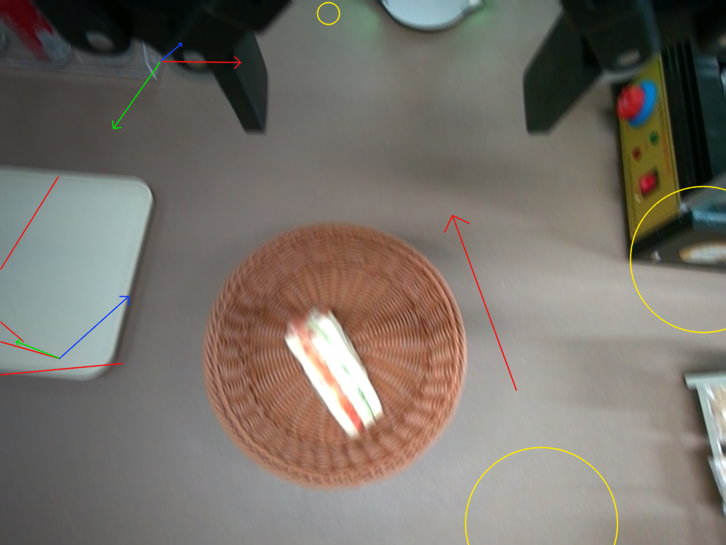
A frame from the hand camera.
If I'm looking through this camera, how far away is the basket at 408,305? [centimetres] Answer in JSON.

{"result_cm": 55.0}

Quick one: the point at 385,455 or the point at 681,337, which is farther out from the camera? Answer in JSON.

{"result": "point at 681,337"}

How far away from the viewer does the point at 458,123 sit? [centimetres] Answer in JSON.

{"result_cm": 65.0}

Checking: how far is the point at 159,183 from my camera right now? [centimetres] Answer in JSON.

{"result_cm": 60.8}

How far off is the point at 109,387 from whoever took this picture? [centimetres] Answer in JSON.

{"result_cm": 52.6}

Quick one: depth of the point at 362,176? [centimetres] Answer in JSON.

{"result_cm": 62.0}

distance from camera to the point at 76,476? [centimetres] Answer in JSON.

{"result_cm": 49.6}

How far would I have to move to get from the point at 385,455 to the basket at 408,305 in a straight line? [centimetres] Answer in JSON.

{"result_cm": 17.7}

